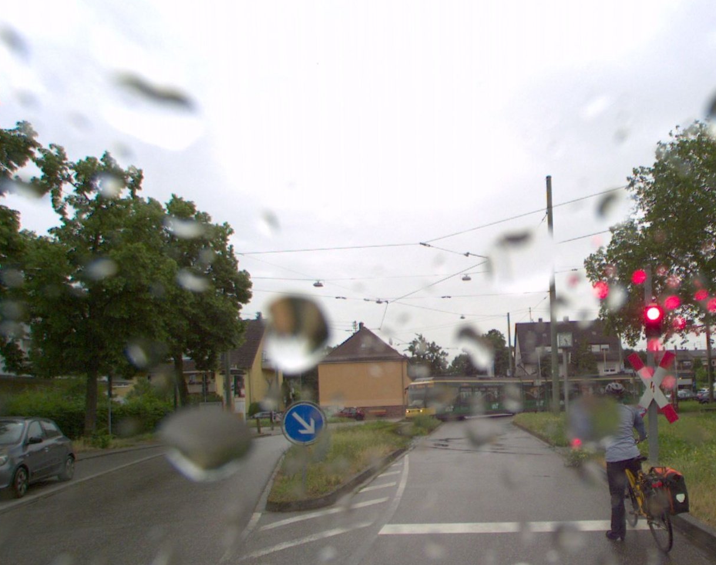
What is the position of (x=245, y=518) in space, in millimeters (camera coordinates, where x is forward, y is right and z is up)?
(8397, -1592, -3433)

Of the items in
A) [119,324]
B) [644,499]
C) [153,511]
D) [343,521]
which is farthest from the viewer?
[119,324]

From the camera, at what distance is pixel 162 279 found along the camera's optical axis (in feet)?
81.7

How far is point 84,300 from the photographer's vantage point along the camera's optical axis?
24018 mm

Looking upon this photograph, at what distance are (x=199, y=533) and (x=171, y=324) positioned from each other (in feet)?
70.1

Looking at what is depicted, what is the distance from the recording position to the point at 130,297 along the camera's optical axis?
24094mm

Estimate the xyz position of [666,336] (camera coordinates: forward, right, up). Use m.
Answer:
(34.57, 20.47, -3.23)

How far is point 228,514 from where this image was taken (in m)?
8.43

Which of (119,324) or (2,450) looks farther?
(119,324)

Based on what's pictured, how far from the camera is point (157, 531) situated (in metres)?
7.66

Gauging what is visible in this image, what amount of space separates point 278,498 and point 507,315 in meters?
62.6

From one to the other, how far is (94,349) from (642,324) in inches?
1254

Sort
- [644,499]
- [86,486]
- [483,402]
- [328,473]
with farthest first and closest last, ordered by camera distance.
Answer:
[483,402] > [86,486] > [328,473] > [644,499]

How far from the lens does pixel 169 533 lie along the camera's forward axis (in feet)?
24.1

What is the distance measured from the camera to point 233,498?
849 centimetres

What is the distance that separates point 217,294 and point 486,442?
18.2 metres

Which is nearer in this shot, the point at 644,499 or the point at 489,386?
the point at 644,499

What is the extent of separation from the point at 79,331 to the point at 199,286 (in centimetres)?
829

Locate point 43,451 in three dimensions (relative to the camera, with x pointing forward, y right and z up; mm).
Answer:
(12416, -6017, -3412)

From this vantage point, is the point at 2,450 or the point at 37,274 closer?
the point at 2,450

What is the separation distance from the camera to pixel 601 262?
940 centimetres

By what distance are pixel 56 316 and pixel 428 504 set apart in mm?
19471

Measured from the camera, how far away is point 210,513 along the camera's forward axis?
27.8ft
